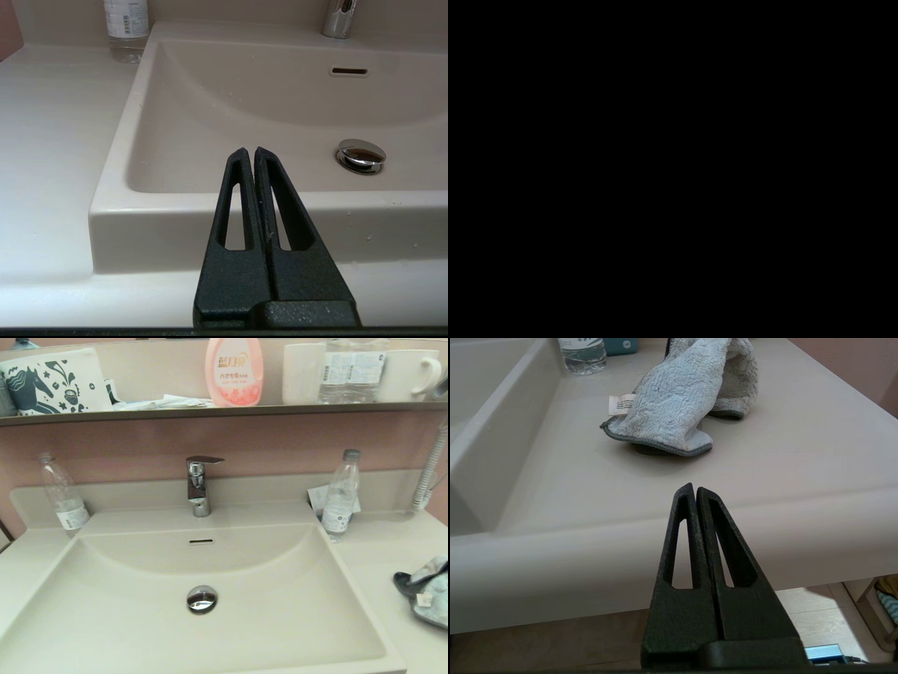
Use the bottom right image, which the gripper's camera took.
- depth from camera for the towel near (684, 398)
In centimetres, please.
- 25.2cm
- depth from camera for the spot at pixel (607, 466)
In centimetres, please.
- 27.7cm
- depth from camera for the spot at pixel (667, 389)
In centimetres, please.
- 25.3cm
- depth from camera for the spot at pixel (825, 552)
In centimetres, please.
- 22.3cm
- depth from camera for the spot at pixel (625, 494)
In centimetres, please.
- 24.7cm
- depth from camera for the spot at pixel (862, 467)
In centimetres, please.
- 25.2cm
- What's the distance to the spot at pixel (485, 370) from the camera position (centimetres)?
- 44.0cm
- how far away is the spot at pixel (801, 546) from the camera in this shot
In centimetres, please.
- 21.7cm
